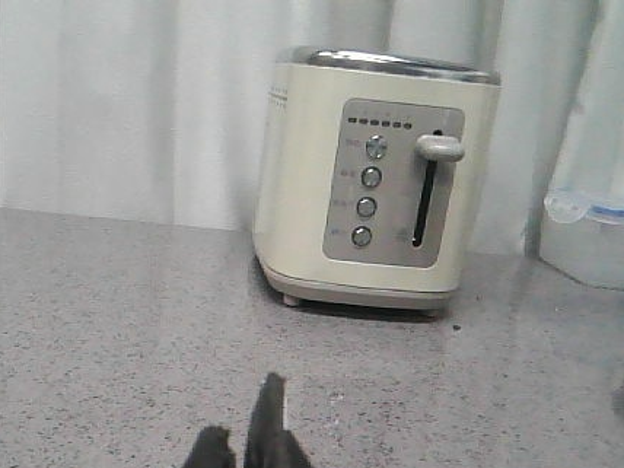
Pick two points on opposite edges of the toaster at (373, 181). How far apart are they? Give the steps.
True size ≈ 16.7 cm
Opposite edges: (360, 304), (388, 56)
Apparent size = sqrt((388 - 360)^2 + (304 - 56)^2) = 250 px
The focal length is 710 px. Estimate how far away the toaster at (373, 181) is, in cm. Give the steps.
Depth = focal length * true size / apparent size = 710 * 16.7 / 250 = 47.4 cm
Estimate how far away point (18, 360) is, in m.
0.398
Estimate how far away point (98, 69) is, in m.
0.703
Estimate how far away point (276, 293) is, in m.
0.568
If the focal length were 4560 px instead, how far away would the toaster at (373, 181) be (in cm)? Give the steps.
Depth = focal length * true size / apparent size = 4560 * 16.7 / 250 = 304.6 cm
